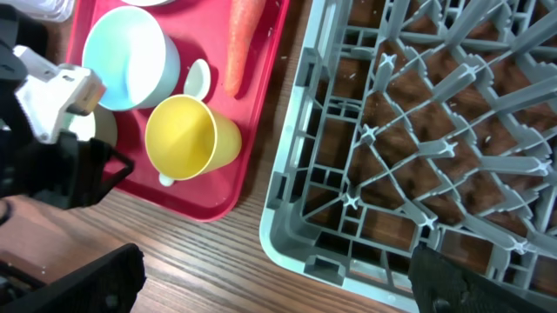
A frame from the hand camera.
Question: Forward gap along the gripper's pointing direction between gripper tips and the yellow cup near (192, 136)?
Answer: About 8.5 in

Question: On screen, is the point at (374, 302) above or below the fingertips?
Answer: Below

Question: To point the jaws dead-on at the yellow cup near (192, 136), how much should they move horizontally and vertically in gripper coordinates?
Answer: 3.6 in to the left and 1.5 in down

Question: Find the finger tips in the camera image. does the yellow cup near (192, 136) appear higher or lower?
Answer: Higher

